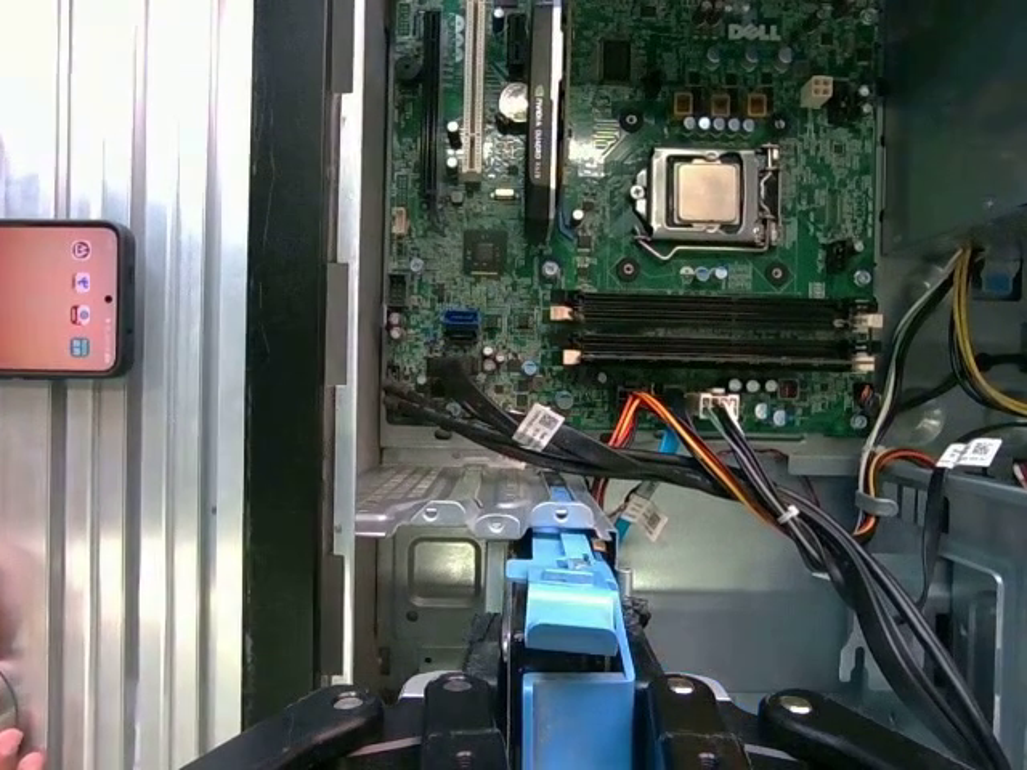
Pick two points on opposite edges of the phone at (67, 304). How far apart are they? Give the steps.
Actual size ≈ 7.9 cm
Edge pixels: (67, 220), (67, 377)
Apparent size = 377 − 220 = 157 px
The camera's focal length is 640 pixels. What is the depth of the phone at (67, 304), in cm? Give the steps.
Depth = focal length × actual size / apparent size = 640 × 7.9 / 157 = 32.2 cm
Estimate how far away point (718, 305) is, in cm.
31.0
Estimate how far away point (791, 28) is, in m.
0.32
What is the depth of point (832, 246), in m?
0.31
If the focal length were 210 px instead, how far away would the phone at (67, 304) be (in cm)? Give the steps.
Depth = focal length × actual size / apparent size = 210 × 7.9 / 157 = 10.6 cm
